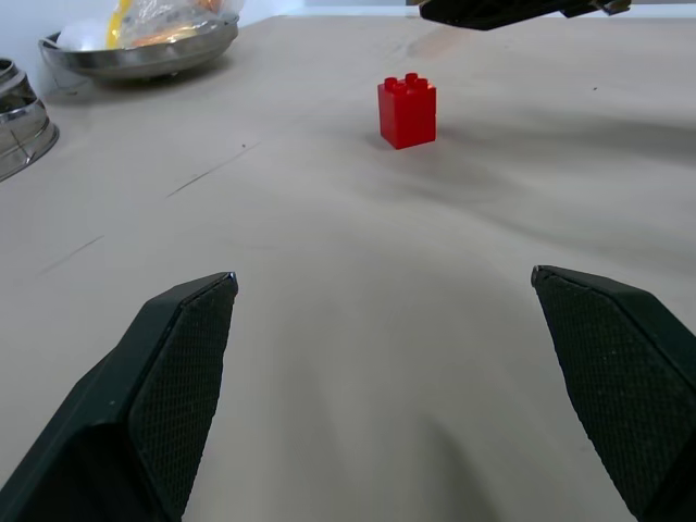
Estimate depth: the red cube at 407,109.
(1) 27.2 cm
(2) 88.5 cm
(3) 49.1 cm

1

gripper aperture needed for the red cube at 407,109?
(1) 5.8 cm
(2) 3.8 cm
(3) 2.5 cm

2

